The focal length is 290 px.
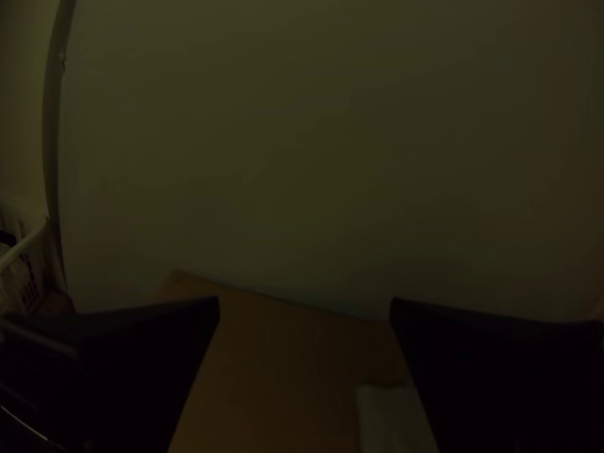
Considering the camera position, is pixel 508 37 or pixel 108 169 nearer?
pixel 508 37

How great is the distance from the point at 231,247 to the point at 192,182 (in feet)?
0.495

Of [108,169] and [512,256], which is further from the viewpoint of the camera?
[512,256]

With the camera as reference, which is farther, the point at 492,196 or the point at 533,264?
the point at 533,264

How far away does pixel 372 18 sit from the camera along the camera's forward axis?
36.2 centimetres

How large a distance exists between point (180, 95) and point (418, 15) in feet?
1.378

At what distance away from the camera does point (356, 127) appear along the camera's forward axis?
453 millimetres

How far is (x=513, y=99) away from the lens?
1.319ft

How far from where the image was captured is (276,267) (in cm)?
58.7

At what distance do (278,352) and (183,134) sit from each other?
1.385 feet

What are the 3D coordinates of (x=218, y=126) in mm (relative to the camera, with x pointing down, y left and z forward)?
(-169, 141, 455)

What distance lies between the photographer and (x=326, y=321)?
1.917ft

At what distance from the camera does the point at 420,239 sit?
1.810 ft

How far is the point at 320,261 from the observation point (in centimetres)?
57.8

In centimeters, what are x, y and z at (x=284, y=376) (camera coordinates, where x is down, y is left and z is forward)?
(25.3, 3.0, 44.4)

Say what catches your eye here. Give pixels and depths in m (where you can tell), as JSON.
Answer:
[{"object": "white laundry basket", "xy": [4, 263]}, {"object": "t-shirt", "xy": [394, 419], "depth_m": 0.402}]

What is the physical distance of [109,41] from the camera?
37.0 centimetres

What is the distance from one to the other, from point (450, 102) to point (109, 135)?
2.074 feet
